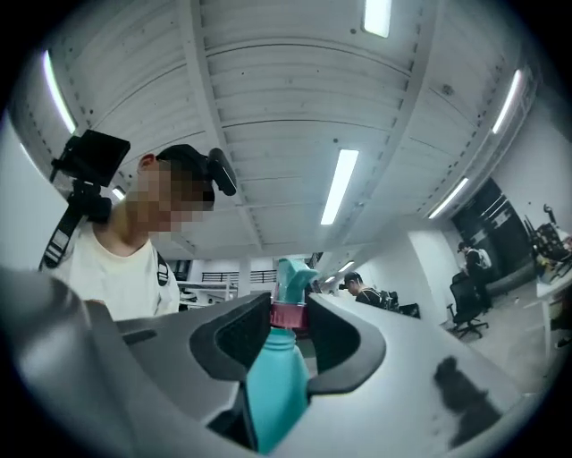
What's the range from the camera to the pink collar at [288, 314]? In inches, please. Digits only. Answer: 3.6
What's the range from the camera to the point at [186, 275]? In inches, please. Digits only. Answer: 143.0
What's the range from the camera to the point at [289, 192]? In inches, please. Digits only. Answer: 82.2
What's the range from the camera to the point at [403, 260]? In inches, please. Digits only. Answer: 100.4
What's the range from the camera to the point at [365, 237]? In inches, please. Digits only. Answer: 140.4
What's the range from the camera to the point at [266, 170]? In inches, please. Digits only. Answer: 67.9
